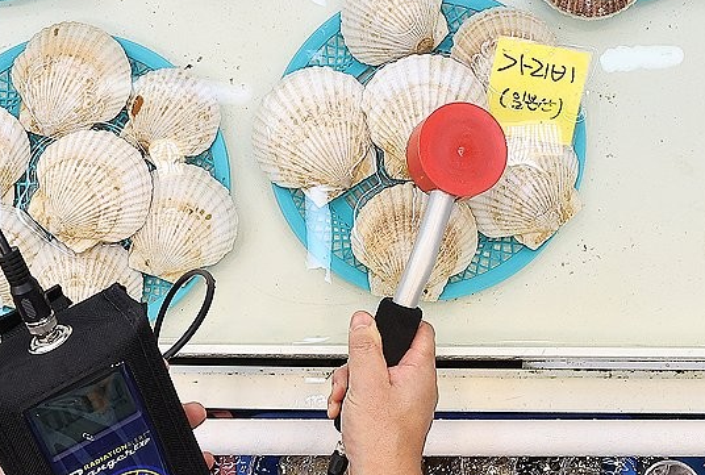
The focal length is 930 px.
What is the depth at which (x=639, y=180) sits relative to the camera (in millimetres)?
1157

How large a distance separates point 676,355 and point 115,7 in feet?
2.63

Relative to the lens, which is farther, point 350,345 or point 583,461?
point 583,461

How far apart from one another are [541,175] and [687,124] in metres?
0.21

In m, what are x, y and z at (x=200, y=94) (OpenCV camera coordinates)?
(-0.18, -0.17, 1.10)

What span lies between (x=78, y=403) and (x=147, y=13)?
1.86ft

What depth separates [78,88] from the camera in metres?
1.06

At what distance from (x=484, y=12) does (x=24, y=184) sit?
59 centimetres

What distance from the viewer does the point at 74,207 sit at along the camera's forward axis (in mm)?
1064

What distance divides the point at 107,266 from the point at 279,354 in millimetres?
231

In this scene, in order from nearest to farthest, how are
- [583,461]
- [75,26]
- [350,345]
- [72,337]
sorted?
1. [72,337]
2. [350,345]
3. [75,26]
4. [583,461]

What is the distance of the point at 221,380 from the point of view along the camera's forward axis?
1142mm

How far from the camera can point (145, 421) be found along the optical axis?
0.77 m

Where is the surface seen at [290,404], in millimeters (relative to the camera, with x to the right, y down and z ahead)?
(-77, 201, 1145)

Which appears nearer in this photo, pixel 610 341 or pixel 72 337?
pixel 72 337

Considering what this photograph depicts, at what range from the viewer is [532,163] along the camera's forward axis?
1.10 metres

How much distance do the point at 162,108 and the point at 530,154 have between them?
437mm

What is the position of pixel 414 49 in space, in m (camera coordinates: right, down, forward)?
(0.07, -0.22, 1.09)

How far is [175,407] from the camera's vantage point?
0.78 metres

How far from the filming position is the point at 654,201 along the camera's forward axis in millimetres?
1158

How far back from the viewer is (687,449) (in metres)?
1.09

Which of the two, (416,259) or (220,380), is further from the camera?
(220,380)

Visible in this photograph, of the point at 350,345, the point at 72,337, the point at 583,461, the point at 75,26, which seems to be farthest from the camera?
the point at 583,461
